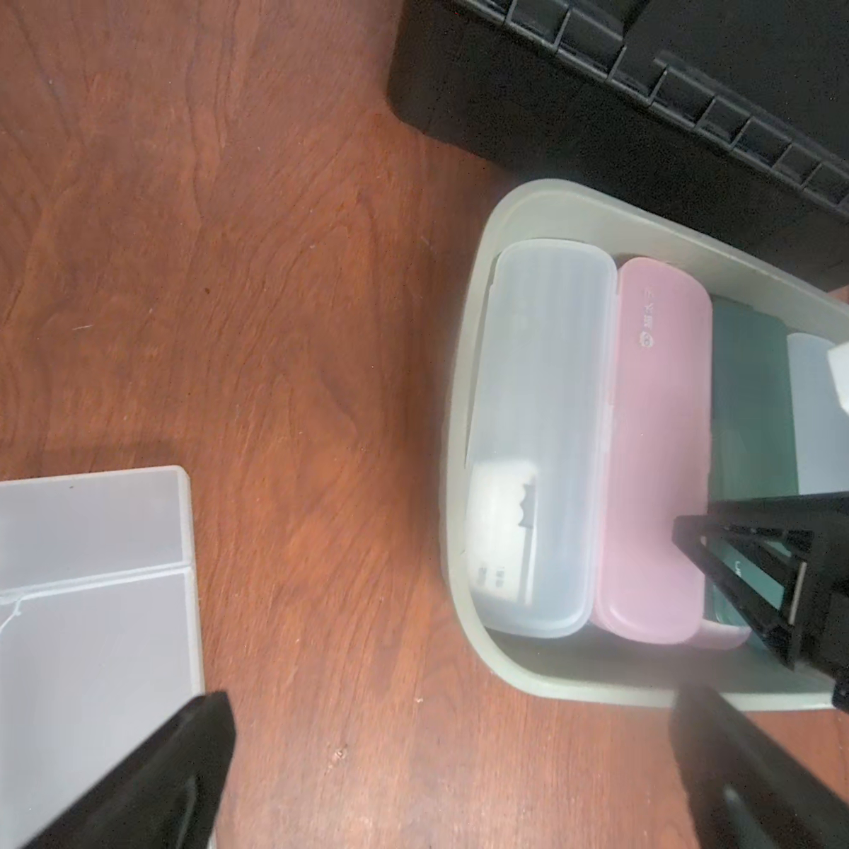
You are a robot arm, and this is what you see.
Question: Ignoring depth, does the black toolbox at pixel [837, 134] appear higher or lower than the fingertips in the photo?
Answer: higher

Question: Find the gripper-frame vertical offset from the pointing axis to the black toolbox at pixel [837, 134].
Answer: 11.0 cm up

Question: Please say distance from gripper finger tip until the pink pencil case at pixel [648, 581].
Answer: approximately 21.0 cm

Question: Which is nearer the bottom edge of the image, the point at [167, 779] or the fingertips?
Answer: the point at [167, 779]

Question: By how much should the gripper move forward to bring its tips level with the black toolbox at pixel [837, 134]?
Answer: approximately 24.9 cm

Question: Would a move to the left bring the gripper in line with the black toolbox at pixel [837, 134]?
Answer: no

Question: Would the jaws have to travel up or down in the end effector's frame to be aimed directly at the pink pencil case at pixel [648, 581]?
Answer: down

